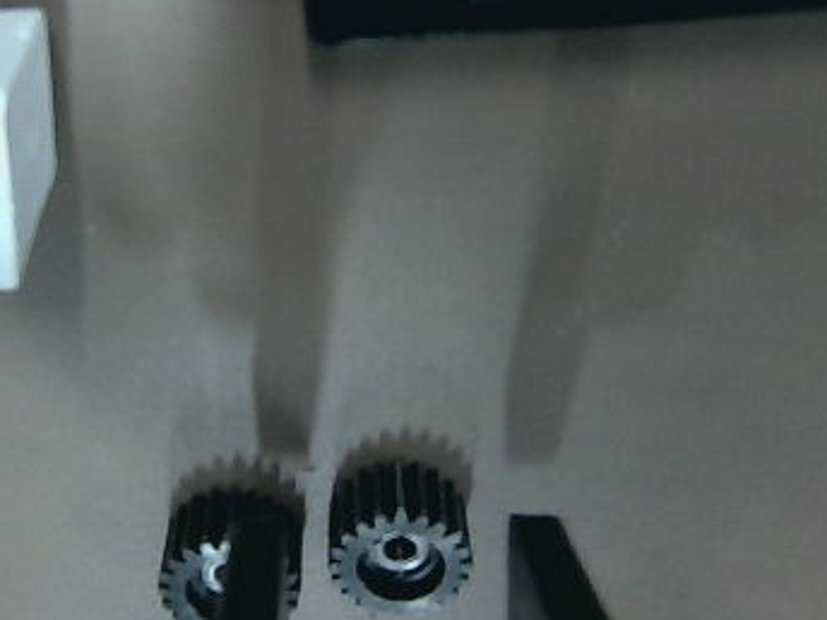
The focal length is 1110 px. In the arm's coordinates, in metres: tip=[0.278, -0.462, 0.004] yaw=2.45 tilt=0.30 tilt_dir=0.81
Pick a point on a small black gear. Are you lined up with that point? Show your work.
Small black gear: pixel (402, 553)
Spot straight below the gripper: (393, 548)
Error right in the picture ≈ 0.001 m
Error up in the picture ≈ -0.002 m
Picture right, in the arm's axes = (cos(yaw), sin(yaw)) = (cos(2.45), sin(2.45)) = (-0.770, 0.638)
Picture up, in the arm's axes = (-sin(yaw), cos(yaw)) = (-0.638, -0.770)
Move = error right * picture right + error up * picture up = 0.001 * (-0.770, 0.638) + (-0.002) * (-0.638, -0.770) = (0.001, 0.002) m
Target = tip + move = (0.278, -0.462) + (0.001, 0.002) = (0.279, -0.460) m
Length of the move = sqrt(0.001^2 + 0.002^2) = 0.002 m
Lined up (within 0.02 m)? 0.002 < 0.02, so yes
